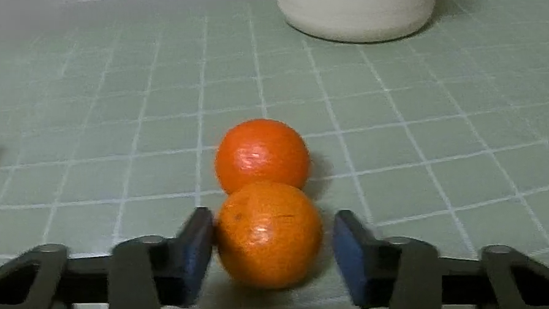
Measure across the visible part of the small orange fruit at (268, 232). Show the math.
Physical size ~ 3.9 cm
Edges: (268, 181), (268, 288)
Apparent size = 288 - 181 = 107 px
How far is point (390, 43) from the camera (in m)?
0.34
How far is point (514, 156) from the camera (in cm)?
22.1
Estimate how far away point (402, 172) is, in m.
0.22
